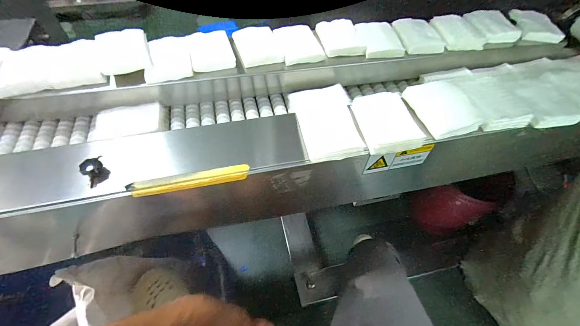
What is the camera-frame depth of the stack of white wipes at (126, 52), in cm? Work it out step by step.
Edge pixels: (97, 57), (148, 46)
Physical size across the view ≈ 8.5 cm
Apparent size = sqrt((148 - 97)^2 + (57 - 46)^2) = 52 px
Focal length ≈ 270 px
Distance from the camera = focal length * physical size / apparent size = 270 * 8.5 / 52 = 44.1 cm
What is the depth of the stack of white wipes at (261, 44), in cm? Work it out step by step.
Edge pixels: (252, 26), (265, 65)
Physical size across the view ≈ 7.6 cm
Apparent size = sqrt((265 - 252)^2 + (65 - 26)^2) = 41 px
Distance from the camera = focal length * physical size / apparent size = 270 * 7.6 / 41 = 50.0 cm
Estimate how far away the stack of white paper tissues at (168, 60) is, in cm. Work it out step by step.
Edge pixels: (144, 72), (193, 72)
Physical size across the view ≈ 8.4 cm
Apparent size = 193 - 144 = 49 px
Distance from the camera = focal length * physical size / apparent size = 270 * 8.4 / 49 = 46.3 cm
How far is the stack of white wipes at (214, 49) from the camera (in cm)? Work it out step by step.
Edge pixels: (189, 55), (232, 48)
Physical size across the view ≈ 7.6 cm
Apparent size = sqrt((232 - 189)^2 + (55 - 48)^2) = 44 px
Distance from the camera = focal length * physical size / apparent size = 270 * 7.6 / 44 = 46.6 cm
